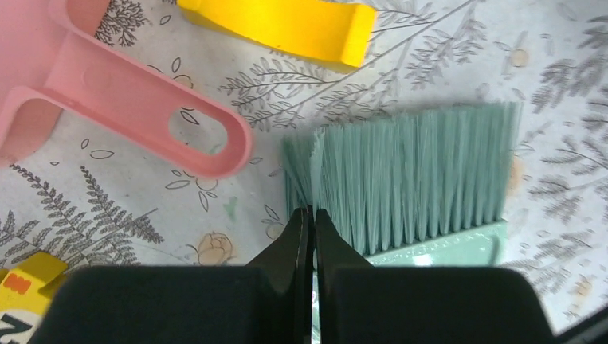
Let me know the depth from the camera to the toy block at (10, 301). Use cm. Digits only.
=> 14.7
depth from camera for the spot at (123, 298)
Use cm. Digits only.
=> 3.4
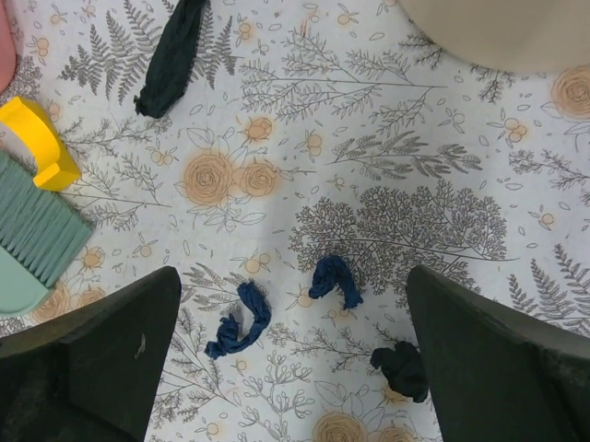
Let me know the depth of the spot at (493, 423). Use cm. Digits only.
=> 8.5
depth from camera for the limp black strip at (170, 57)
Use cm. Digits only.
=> 31.1
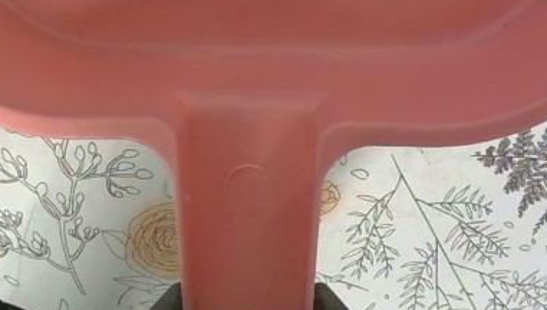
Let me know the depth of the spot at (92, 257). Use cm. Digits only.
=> 24.2
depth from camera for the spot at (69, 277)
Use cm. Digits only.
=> 24.6
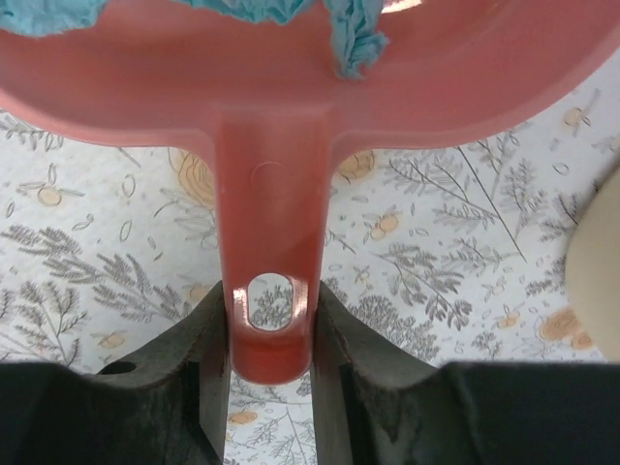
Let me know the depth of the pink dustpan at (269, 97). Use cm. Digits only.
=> 9.0
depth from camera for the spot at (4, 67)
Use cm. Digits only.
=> 7.6
